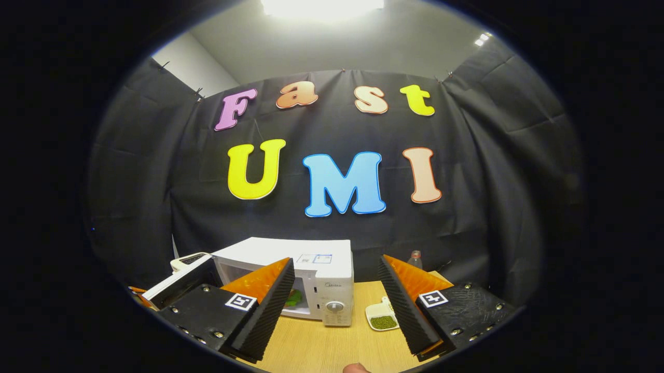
Query: Estimate the camera's range to point (389,189).
A) 0.696 metres B) 1.170 metres
Result: A
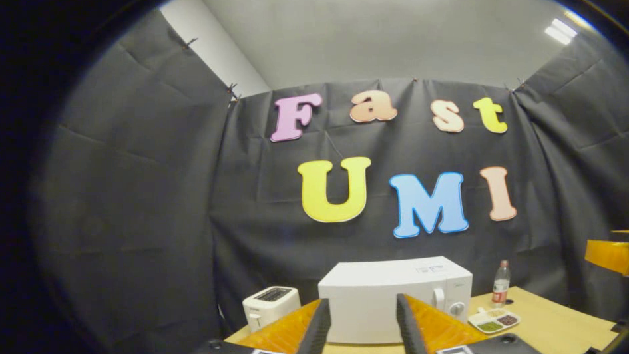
Query: Estimate the camera's range to point (470,126).
A) 0.603 metres B) 0.383 metres C) 0.949 metres
Result: C
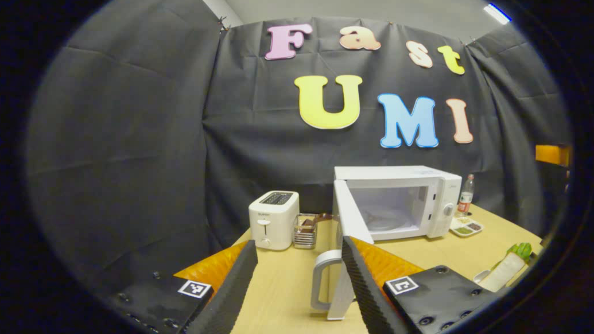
Query: Estimate the camera's range to point (404,158).
A) 0.380 metres B) 0.829 metres C) 1.809 metres
Result: B
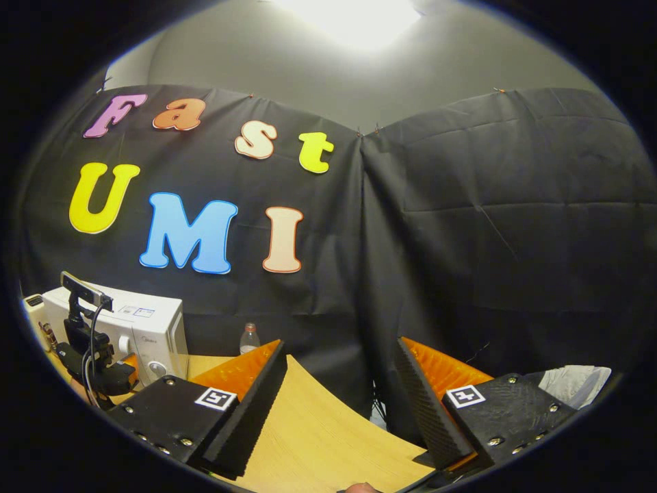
Query: Estimate the camera's range to point (447,324).
A) 0.658 metres B) 0.328 metres
Result: A
